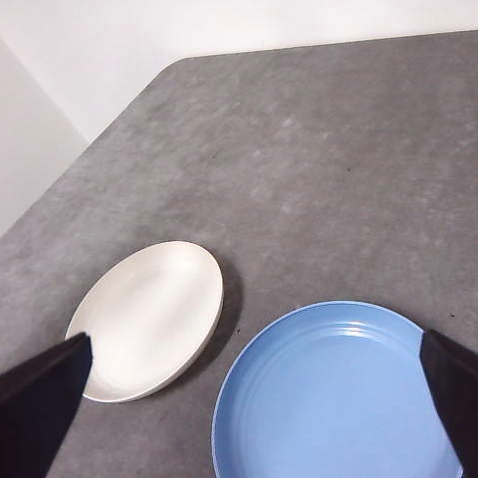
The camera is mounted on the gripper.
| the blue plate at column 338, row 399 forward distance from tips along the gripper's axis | 7.6 inches |
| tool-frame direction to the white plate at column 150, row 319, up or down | down |
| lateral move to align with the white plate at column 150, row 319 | 4.7 inches to the left |
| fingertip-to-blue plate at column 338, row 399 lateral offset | 2.6 inches to the right |
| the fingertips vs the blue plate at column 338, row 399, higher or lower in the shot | higher |
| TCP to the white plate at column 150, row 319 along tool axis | 13.3 inches |
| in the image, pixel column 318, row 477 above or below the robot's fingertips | below |
